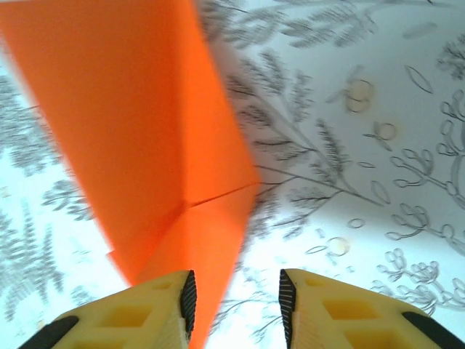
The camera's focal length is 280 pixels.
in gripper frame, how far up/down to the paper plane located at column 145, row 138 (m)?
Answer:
0.033 m up
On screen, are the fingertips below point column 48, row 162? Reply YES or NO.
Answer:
YES
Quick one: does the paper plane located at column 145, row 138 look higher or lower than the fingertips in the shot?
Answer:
higher
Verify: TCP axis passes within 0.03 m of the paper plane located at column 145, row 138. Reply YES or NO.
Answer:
NO
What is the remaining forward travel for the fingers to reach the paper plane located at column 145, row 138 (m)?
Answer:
0.052 m
